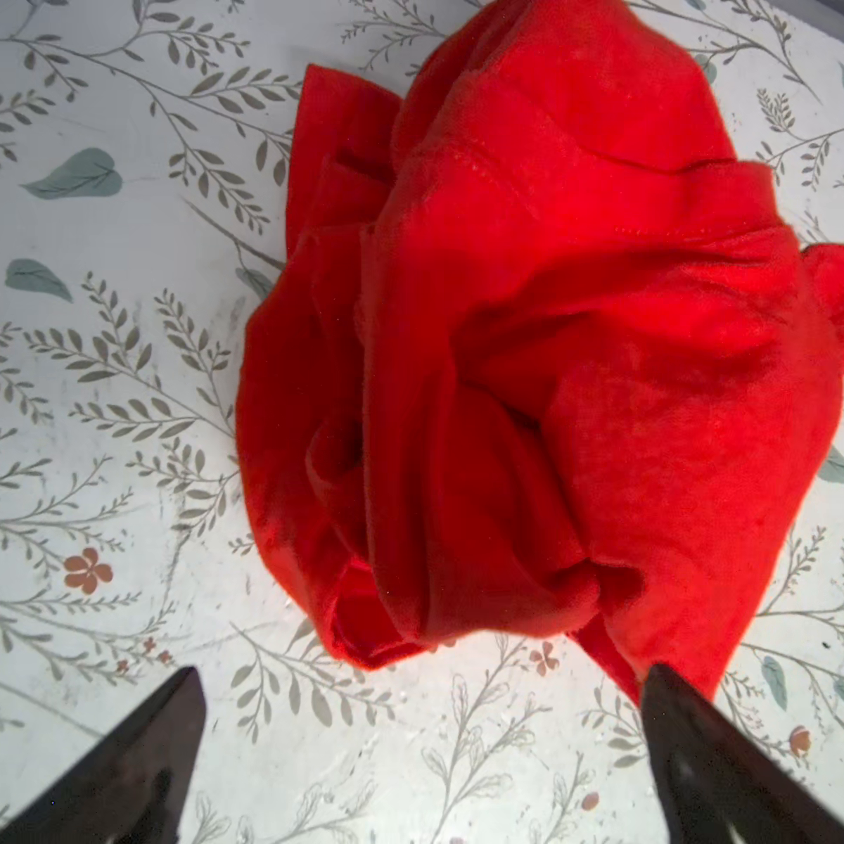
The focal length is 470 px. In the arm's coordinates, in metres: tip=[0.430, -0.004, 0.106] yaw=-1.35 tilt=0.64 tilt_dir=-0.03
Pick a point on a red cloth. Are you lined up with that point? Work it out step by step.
Red cloth: pixel (555, 341)
Going straight down, the gripper lands at: (380, 617)
Gap right in the image ≈ 0.043 m
Gap up in the image ≈ 0.077 m
Image right, in the arm's axes = (cos(yaw), sin(yaw)) = (cos(-1.35), sin(-1.35)) = (0.219, -0.976)
Image up, in the arm's axes = (-sin(yaw), cos(yaw)) = (0.976, 0.219)
Move = gap right · image right + gap up · image up = 0.043 · (0.219, -0.976) + 0.077 · (0.976, 0.219) = (0.085, -0.025) m
New position = tip + move = (0.430, -0.004) + (0.085, -0.025) = (0.515, -0.029) m
Length of the move = √(0.085² + (-0.025)²) = 0.089 m
Lined up (within 0.02 m)? 0.089 ≥ 0.02, so no
